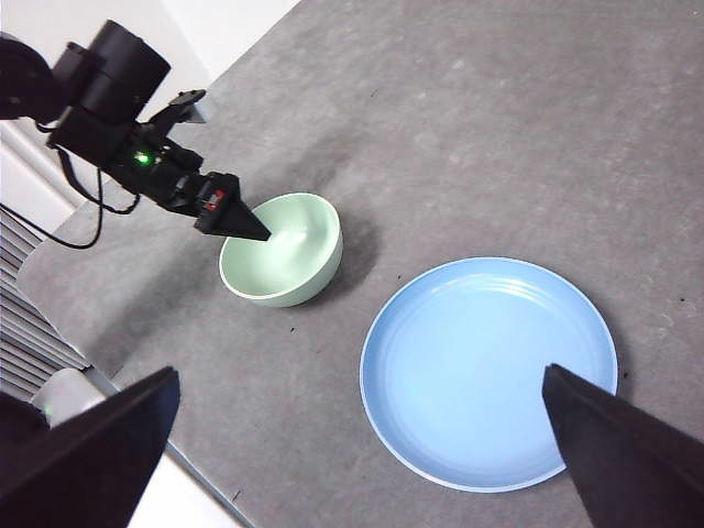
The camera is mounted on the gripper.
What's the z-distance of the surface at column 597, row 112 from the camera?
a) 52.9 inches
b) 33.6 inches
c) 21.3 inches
c
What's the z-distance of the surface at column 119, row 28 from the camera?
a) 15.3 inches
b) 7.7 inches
a
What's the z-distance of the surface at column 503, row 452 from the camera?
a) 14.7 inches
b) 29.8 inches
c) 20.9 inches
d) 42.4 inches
a
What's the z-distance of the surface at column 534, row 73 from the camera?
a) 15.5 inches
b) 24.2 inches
b
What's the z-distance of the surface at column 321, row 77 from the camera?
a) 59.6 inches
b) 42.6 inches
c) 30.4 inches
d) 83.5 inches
c
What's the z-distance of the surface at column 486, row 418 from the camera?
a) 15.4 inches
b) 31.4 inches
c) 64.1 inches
a
